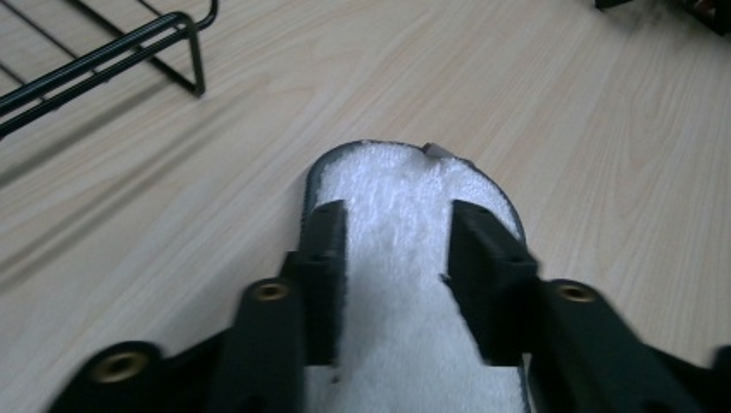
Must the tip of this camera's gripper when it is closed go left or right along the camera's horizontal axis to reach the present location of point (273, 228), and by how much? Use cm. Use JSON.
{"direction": "left", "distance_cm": 4.7}

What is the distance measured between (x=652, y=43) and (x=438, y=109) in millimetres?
226

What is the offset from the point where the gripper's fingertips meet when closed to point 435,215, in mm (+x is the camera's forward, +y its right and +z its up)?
(43, 19, 4)

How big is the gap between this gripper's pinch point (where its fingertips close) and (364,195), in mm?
45

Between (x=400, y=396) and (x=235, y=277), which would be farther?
(x=235, y=277)

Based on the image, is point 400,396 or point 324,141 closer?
point 400,396

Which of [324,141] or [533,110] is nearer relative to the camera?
[324,141]

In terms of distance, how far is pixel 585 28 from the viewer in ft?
0.94

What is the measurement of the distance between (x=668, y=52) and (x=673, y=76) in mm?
30

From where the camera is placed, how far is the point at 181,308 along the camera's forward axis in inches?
5.12

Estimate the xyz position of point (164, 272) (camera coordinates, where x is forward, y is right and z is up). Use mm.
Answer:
(134, -72, -24)

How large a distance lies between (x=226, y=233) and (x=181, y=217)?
0.059ft

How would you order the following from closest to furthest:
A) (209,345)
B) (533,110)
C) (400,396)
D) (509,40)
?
(209,345)
(400,396)
(533,110)
(509,40)

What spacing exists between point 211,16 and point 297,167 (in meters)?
0.07

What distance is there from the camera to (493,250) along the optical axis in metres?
0.08

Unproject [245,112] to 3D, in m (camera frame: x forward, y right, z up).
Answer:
(0.174, -0.056, 0.044)

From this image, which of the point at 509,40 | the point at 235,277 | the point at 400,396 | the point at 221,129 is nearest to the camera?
the point at 400,396

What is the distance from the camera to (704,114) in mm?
268

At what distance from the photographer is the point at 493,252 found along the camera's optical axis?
0.251 feet

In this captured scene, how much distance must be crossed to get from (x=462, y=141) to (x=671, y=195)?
0.436ft

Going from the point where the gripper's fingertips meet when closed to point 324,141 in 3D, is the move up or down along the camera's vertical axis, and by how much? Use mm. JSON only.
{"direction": "up", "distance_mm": 38}

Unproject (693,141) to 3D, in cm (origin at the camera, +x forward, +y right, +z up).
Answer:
(24.9, 22.0, 4.4)

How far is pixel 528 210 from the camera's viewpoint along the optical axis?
187 mm

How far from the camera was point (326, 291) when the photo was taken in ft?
0.24

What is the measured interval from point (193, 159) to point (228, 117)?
0.03 meters

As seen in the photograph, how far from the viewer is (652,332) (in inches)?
6.76

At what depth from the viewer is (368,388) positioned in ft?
0.36
